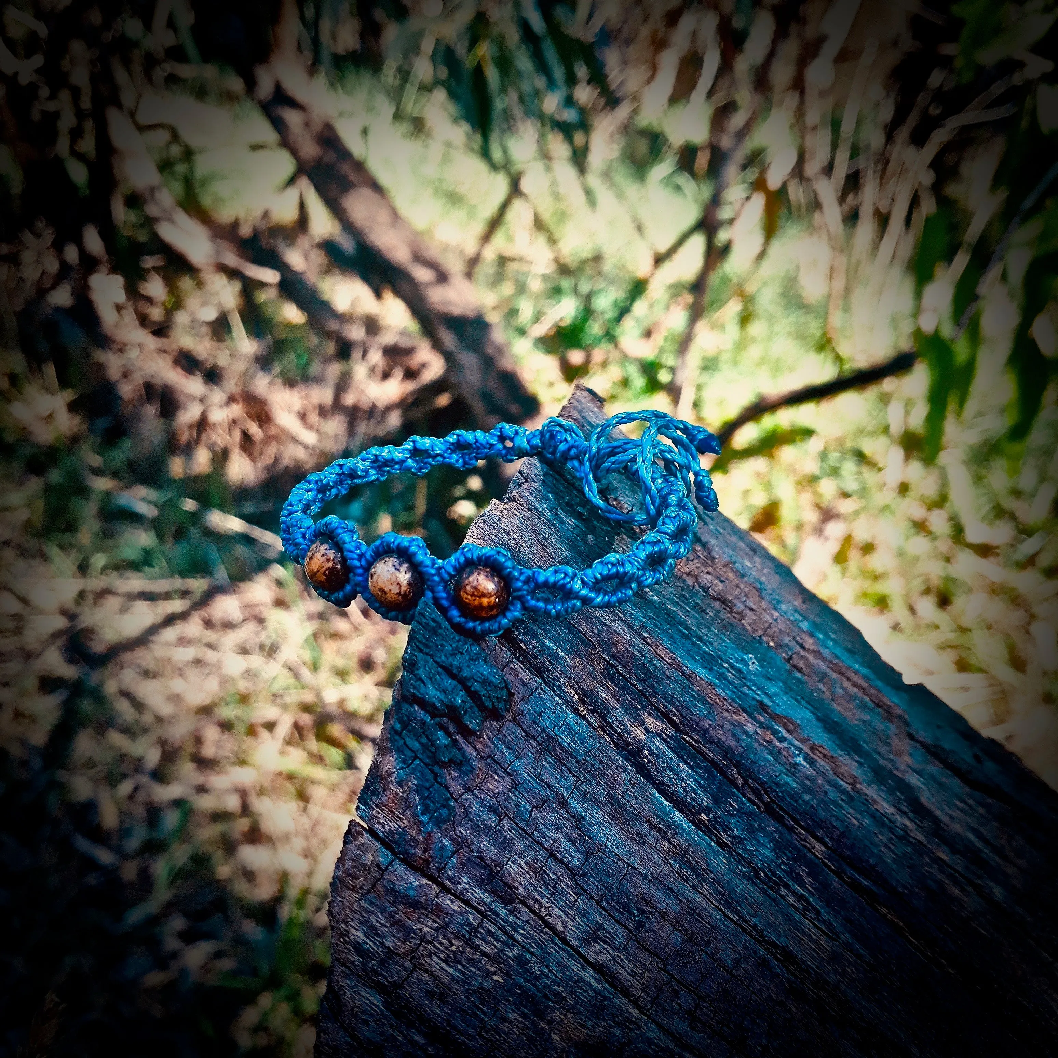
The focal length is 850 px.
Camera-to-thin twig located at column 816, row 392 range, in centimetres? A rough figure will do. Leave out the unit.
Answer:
46
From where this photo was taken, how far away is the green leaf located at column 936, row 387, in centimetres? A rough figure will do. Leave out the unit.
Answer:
44
